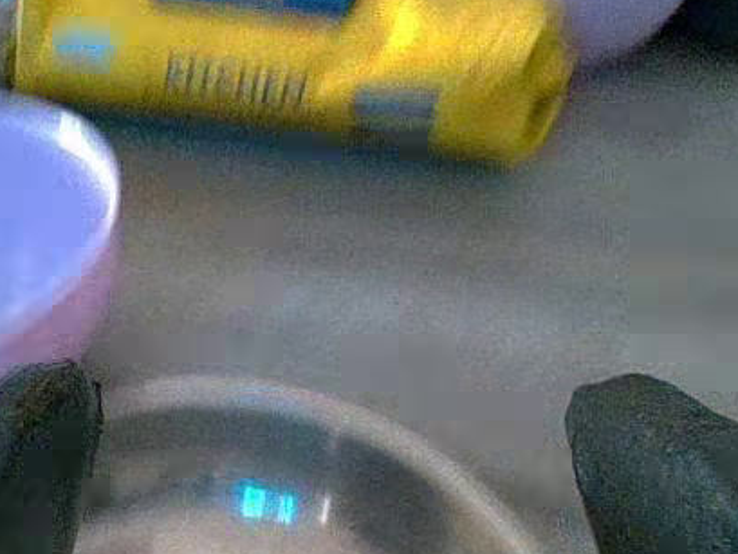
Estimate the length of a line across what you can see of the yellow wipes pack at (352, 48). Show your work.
Physical size ≈ 23.3 cm
Edge pixels: (18, 3), (567, 77)
Size in the image = sqrt((567 - 18)^2 + (77 - 3)^2) = 554 px
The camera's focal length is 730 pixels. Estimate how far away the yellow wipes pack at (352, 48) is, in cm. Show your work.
Depth = focal length * physical size / size in the image = 730 * 23.3 / 554 = 30.7 cm
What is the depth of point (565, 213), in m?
0.287
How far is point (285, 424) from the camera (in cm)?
16.9
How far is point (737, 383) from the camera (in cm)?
21.9
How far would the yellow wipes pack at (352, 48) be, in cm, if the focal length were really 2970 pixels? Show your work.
Depth = focal length * physical size / size in the image = 2970 * 23.3 / 554 = 124.9 cm
